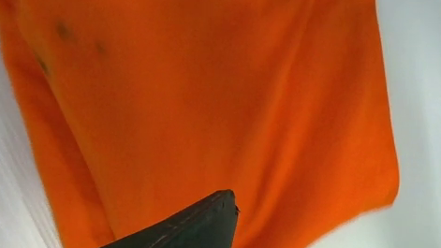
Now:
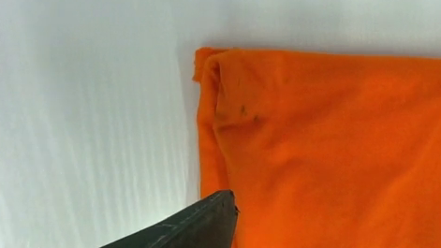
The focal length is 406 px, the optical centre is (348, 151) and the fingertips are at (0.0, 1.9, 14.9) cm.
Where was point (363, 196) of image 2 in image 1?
[237, 119]
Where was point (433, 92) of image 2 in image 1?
out of view
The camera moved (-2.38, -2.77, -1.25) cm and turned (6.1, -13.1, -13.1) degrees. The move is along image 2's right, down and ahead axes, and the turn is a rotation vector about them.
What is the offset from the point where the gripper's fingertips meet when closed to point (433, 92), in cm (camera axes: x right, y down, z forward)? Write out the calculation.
Same point in image 1: out of view, so can't triangulate
Depth ≈ 27.4 cm
Right of the camera = (x - centre x) × depth / focal length = (433 - 348) × 27.4 / 406 = 5.7 cm
Down from the camera = (y - centre y) × depth / focal length = (92 - 151) × 27.4 / 406 = -4.0 cm
Offset = (right, down, depth) - fingertips = (5.7, -4.0, 27.4) - (0.0, 1.9, 14.9) = (5.7, -5.9, 12.5) cm
Would the fingertips close on that exact spot? no
